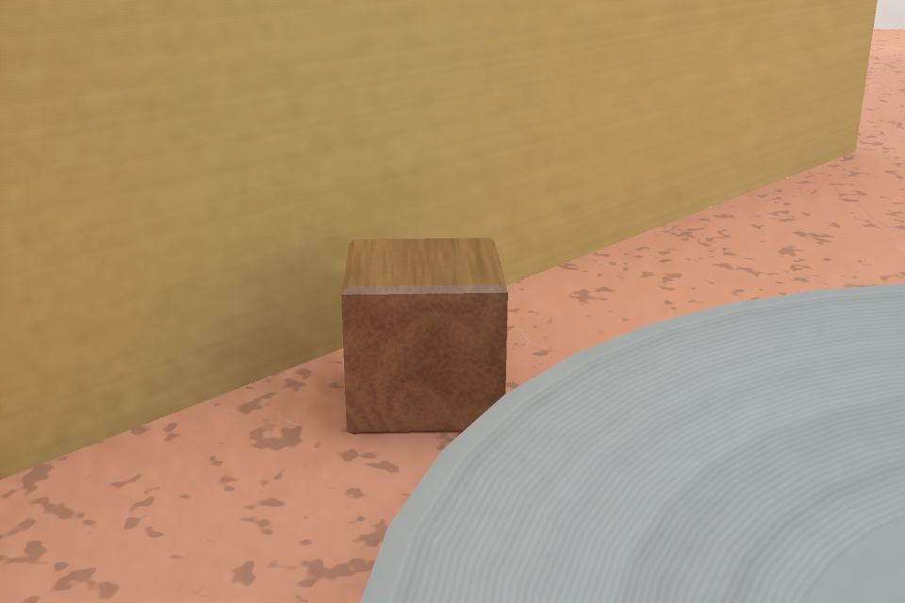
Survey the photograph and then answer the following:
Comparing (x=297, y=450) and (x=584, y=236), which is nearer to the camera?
(x=297, y=450)

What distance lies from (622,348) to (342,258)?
73 millimetres

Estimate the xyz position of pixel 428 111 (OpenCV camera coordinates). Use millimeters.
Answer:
(-5, -43, 235)

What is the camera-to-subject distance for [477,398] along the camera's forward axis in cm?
19.4

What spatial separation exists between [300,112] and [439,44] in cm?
4.1

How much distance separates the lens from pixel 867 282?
27.6 cm

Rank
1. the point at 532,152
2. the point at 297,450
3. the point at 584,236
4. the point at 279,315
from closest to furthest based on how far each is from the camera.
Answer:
the point at 297,450, the point at 279,315, the point at 532,152, the point at 584,236

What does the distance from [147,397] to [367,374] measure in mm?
44

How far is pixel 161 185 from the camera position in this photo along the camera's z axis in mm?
190

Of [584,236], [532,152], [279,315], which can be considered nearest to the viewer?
[279,315]

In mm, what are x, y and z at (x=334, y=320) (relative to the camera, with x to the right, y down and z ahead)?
(-26, 4, 230)

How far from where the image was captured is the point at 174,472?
0.184m

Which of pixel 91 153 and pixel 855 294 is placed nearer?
pixel 91 153

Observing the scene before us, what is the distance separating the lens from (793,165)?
1.241 ft

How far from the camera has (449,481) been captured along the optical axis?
14.0cm

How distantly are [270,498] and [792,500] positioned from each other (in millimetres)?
85

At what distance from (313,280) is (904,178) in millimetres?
249

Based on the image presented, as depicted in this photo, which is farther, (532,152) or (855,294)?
(532,152)

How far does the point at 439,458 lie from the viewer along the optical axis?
0.476ft

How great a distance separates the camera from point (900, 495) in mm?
168

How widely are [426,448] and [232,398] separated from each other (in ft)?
0.146

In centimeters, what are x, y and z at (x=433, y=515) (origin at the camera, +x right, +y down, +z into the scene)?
(-0.2, 2.7, 13.3)

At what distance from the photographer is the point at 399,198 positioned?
0.236 meters
